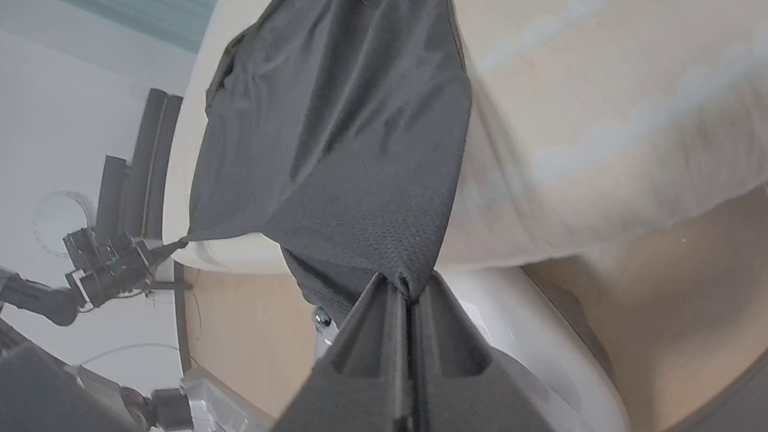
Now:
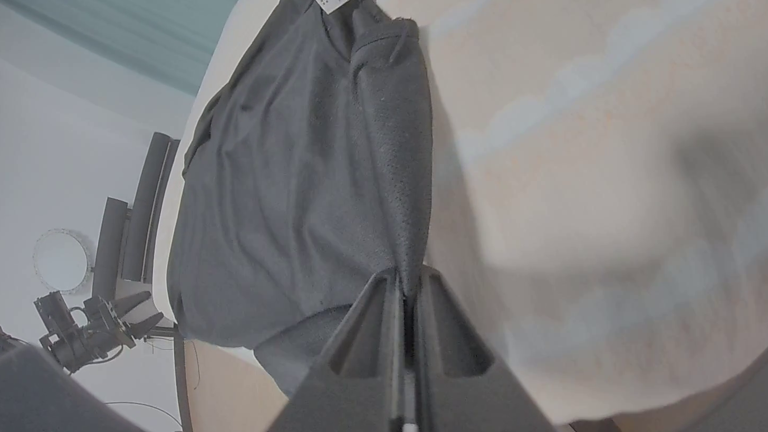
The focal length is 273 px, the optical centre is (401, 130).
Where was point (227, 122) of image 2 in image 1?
[257, 56]
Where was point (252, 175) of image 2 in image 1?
[305, 91]
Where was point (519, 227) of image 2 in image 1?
[544, 93]
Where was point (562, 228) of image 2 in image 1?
[571, 90]
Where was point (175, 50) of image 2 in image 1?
[173, 5]
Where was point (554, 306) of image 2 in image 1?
[570, 139]
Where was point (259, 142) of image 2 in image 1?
[310, 64]
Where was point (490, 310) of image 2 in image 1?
[528, 148]
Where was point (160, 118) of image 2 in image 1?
[157, 74]
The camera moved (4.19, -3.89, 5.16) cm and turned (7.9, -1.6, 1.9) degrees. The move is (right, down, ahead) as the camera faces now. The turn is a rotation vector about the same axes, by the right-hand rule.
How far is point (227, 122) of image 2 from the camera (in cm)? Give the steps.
Same point in image 1: (257, 56)
Lens distortion: too large to triangulate
Depth ≈ 34.7 cm
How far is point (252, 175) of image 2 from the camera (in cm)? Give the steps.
Same point in image 1: (305, 91)
Lens distortion: too large to triangulate
Depth ≈ 22.7 cm
